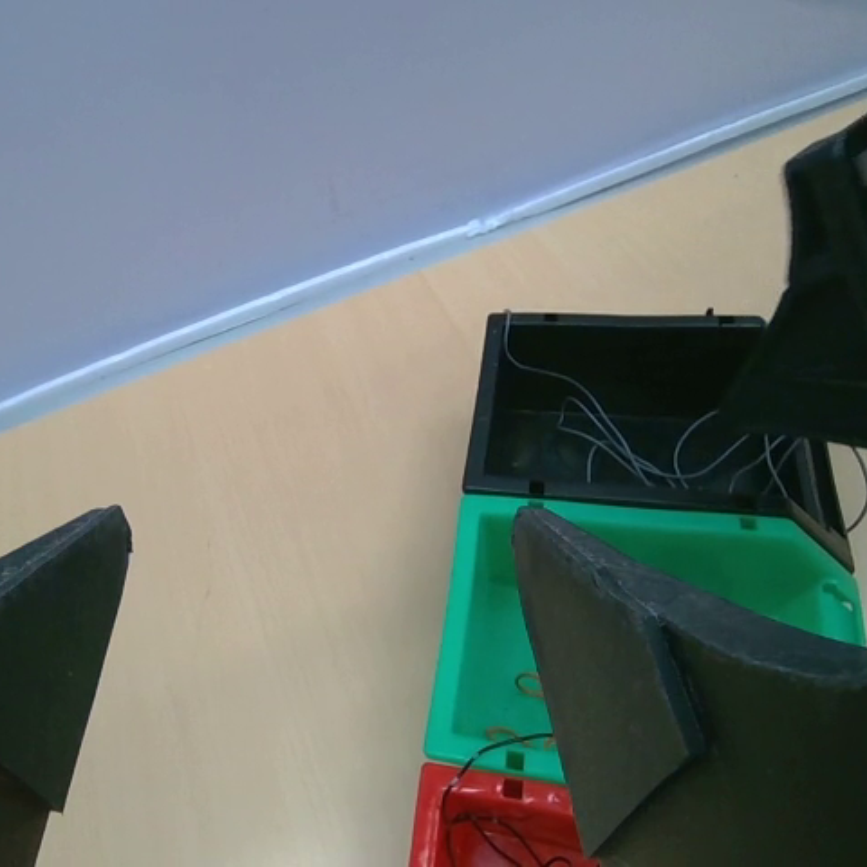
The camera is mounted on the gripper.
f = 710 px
Query: does the gripper need to shift right to line up with the glossy red bin located at 535,808
Result: yes
Query: Should the TCP slide left or right to align with the black bin located at 660,371?
Result: right
Query: If I wanted my jaws lined up with the plain green bin located at 761,564, how far would I slide sideways? No need to be exact.
Result: right: 19 cm
Query: Along the approach direction, how far must the gripper still advance to reach the plain green bin located at 761,564? No need to be exact.
Result: 7 cm
Query: From the camera, how far is the glossy red bin located at 535,808? No need to be exact.
Result: 25 cm
